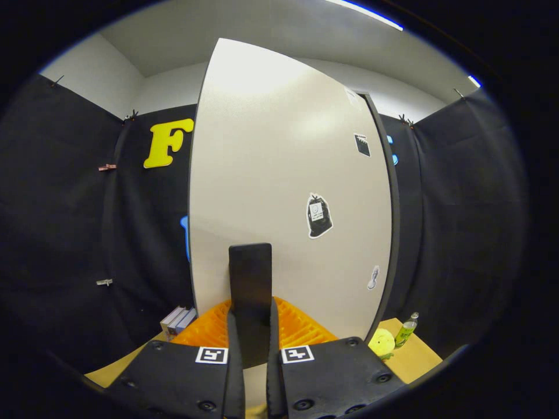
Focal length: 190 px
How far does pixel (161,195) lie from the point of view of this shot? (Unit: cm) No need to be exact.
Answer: ~77 centimeters
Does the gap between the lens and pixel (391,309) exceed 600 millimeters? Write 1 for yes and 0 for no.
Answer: 1
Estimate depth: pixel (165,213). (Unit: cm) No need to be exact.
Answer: ~77 centimeters
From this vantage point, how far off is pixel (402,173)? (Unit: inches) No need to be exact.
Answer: ~38 inches
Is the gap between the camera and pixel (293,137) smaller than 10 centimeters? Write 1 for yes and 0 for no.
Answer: 0
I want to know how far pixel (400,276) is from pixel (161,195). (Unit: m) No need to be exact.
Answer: ~1.43 meters
